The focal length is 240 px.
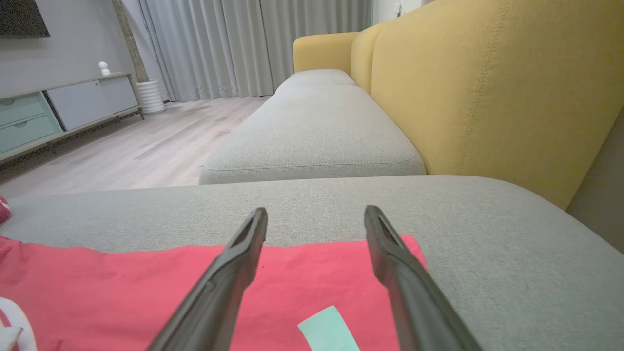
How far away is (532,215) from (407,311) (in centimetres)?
34.1

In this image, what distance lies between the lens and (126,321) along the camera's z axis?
6.93 inches

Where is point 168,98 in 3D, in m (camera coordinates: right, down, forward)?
(-2.147, -1.439, 3.553)

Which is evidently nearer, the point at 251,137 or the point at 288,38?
the point at 251,137

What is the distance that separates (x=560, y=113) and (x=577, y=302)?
0.39 meters

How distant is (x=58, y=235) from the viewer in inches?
11.62

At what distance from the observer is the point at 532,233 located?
26.2 centimetres

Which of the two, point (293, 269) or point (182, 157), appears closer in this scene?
point (293, 269)

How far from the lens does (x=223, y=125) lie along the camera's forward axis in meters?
2.20

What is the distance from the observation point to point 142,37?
3.08m

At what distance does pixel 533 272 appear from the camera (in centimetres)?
21.4

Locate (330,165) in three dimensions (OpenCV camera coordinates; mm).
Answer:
(41, -65, 537)

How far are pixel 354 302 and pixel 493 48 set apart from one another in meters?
0.47

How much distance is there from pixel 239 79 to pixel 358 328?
379.9 cm

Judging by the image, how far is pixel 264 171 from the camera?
0.55 metres

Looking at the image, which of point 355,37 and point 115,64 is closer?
point 355,37

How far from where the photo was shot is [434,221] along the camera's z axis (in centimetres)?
28.1

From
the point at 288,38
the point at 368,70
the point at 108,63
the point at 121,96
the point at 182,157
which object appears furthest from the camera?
the point at 288,38

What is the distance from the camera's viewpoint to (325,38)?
2.36 metres

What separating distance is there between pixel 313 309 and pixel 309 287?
0.063 ft

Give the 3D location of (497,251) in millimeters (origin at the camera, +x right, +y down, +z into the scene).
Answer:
(186, 58, 237)

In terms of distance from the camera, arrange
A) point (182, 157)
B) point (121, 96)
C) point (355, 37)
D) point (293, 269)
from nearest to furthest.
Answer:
point (293, 269) < point (182, 157) < point (355, 37) < point (121, 96)

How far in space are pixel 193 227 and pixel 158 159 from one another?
5.208 feet
